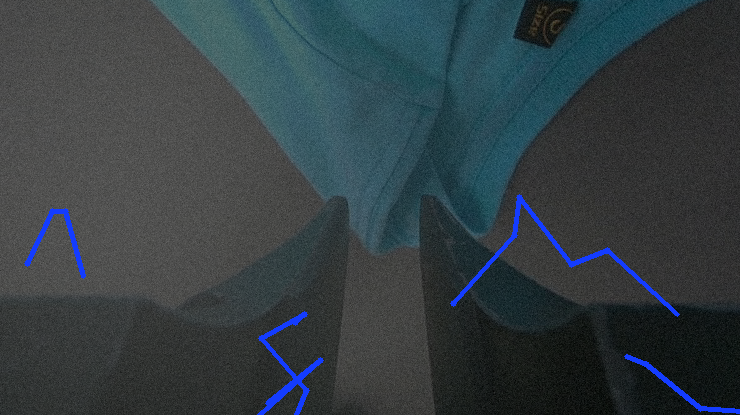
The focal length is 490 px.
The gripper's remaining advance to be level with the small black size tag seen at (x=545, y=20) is 5 cm.
